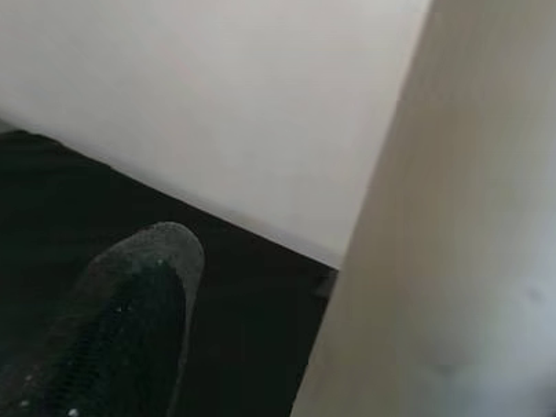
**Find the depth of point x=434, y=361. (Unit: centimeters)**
6.3

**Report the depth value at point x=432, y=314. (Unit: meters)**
0.061

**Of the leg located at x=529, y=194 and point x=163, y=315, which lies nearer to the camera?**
leg located at x=529, y=194

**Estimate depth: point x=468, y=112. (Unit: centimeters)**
5.7

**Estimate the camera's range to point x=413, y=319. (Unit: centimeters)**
6.2

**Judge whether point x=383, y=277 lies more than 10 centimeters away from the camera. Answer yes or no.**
no

